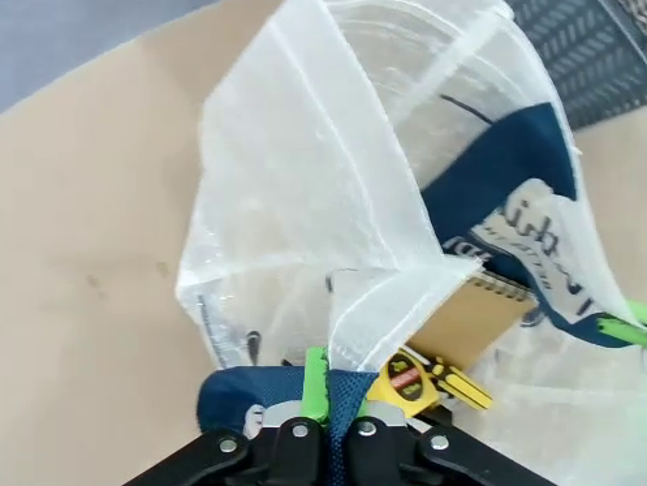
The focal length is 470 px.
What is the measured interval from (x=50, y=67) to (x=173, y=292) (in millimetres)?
1162

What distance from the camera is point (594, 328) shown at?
0.629ft

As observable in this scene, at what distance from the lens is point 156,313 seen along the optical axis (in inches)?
13.90

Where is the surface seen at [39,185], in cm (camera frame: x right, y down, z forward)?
(-23.0, -4.6, 33.4)

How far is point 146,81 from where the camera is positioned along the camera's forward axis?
36.1 centimetres

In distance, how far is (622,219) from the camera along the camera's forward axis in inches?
18.09

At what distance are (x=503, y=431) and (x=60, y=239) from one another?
44.1cm

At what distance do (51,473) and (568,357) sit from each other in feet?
1.68

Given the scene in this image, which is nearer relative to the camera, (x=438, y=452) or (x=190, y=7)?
(x=438, y=452)

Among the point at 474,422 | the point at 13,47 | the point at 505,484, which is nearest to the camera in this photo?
the point at 505,484

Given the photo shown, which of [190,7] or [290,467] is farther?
[190,7]

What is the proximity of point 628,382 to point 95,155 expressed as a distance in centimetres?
61.8

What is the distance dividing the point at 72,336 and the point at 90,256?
0.07m

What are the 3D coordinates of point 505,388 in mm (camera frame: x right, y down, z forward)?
(173, 140, 414)

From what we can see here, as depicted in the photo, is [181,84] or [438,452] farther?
[181,84]

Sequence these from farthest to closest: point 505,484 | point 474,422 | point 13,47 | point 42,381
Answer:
point 13,47 > point 474,422 > point 42,381 > point 505,484

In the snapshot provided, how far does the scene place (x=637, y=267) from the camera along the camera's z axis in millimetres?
464

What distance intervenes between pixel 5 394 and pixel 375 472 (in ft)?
1.19

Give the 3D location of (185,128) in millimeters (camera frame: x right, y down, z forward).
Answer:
(-113, -93, 368)

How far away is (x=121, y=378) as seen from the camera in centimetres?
34.2

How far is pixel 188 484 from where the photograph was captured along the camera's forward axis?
3.37 inches

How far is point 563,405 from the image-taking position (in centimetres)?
44.8

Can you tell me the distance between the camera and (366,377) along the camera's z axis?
0.12m
